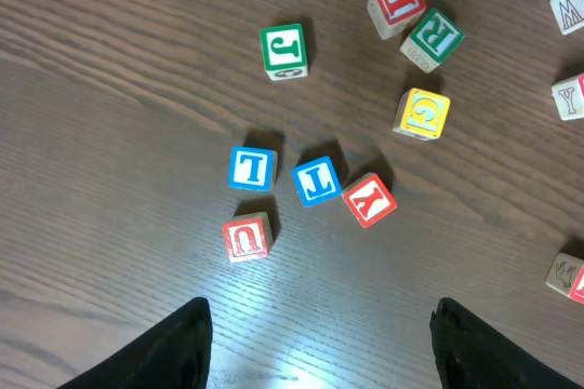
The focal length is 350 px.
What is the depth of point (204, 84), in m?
0.280
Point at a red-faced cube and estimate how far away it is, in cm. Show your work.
Position in the image: (248, 228)
Opposite edges: (224, 241), (270, 233)
Span in pixels = √((270 − 224)² + (241 − 233)²) = 47 px
Physical span ≈ 3.4 cm
Depth = focal length × physical span / span in pixels = 350 × 3.4 / 47 = 25.3 cm
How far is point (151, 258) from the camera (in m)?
0.295
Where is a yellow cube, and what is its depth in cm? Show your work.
Position in the image: (423, 106)
Opposite edges: (399, 108), (445, 121)
Span in pixels = √((445 − 399)² + (121 − 108)²) = 48 px
Physical span ≈ 3.4 cm
Depth = focal length × physical span / span in pixels = 350 × 3.4 / 48 = 24.8 cm
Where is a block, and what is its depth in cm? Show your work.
Position in the image: (281, 38)
Opposite edges: (263, 55), (305, 49)
Span in pixels = √((305 − 263)² + (55 − 49)²) = 42 px
Physical span ≈ 3.1 cm
Depth = focal length × physical span / span in pixels = 350 × 3.1 / 42 = 25.8 cm
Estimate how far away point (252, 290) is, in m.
0.297
